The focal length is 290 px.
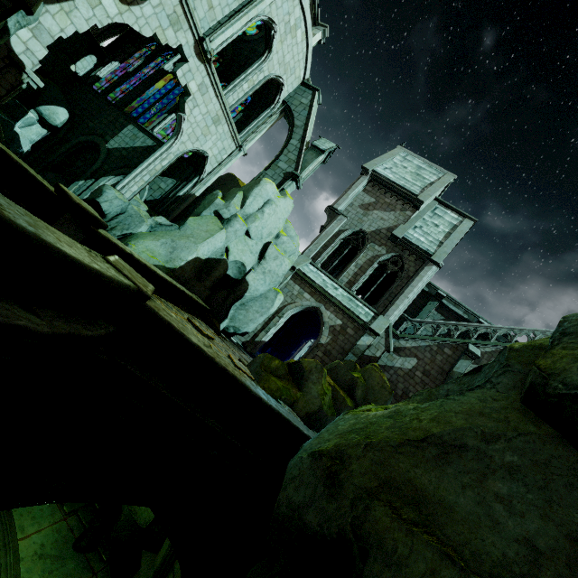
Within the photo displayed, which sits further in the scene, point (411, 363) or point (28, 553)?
point (411, 363)

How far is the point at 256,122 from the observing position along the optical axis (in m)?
18.6

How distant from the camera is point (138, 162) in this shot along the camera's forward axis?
19.1 metres

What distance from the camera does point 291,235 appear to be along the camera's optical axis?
1805cm

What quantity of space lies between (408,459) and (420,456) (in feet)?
0.50

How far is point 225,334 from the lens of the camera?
55.8 ft

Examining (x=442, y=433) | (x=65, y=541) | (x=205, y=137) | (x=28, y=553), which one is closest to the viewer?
(x=442, y=433)

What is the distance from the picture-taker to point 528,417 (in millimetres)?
3523

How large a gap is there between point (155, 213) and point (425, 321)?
59.5ft

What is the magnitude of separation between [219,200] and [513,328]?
62.7 ft

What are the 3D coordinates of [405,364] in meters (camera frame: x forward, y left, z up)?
(18.33, -7.42, -4.78)

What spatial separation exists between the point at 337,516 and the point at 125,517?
9533mm

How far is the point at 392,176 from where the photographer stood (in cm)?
2214

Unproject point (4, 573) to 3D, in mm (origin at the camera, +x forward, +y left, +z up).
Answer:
(7738, 7629, -7605)

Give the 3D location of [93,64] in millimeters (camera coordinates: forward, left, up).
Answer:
(23297, 15762, 18091)

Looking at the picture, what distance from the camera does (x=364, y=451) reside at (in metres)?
3.94

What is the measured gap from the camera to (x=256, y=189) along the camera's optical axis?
48.8 ft

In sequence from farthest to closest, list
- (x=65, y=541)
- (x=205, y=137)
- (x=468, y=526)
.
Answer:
(x=205, y=137) > (x=65, y=541) > (x=468, y=526)

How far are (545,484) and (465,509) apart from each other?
2.66ft

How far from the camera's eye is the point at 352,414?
17.4 ft

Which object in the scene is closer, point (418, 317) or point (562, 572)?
point (562, 572)

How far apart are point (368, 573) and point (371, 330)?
1523cm

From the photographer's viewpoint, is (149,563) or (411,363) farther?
(411,363)
